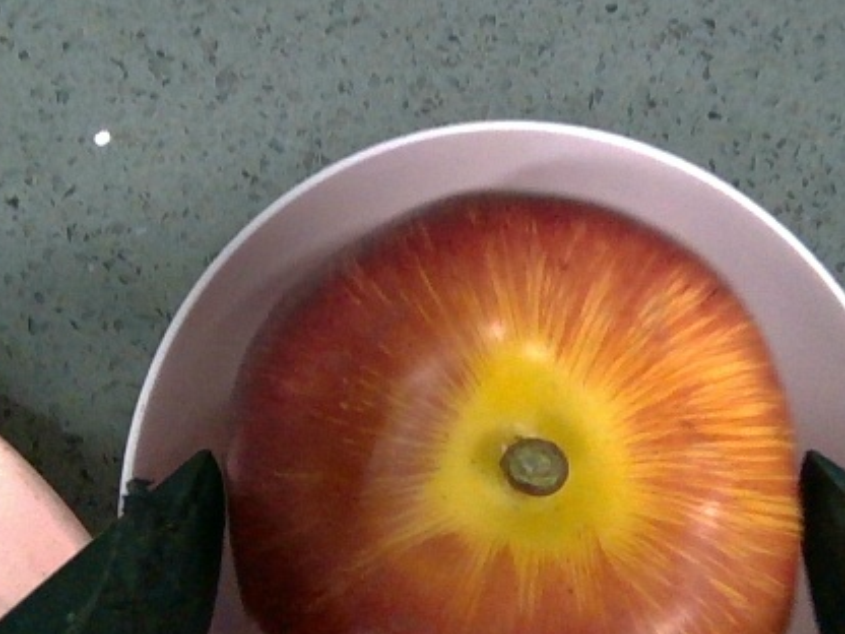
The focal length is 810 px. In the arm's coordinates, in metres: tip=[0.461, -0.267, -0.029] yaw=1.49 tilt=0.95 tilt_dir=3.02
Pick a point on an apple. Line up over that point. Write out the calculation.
Apple: pixel (516, 484)
Going straight down, the gripper lands at: (505, 480)
Gap right in the picture: about -0.002 m
Gap up in the picture: about -0.004 m
Picture right, in the arm's axes = (cos(yaw), sin(yaw)) = (cos(1.49), sin(1.49)) = (0.081, 0.997)
Picture up, in the arm's axes = (-sin(yaw), cos(yaw)) = (-0.997, 0.081)
Move = gap right * picture right + gap up * picture up = -0.002 * (0.081, 0.997) + (-0.004) * (-0.997, 0.081) = (0.004, -0.002) m
Goal = tip + move = (0.461, -0.267) + (0.004, -0.002) = (0.465, -0.269) m
Length of the move = sqrt(0.004^2 + (-0.002)^2) = 0.004 m
Lined up already (within 0.02 m)? 0.004 < 0.02, so yes
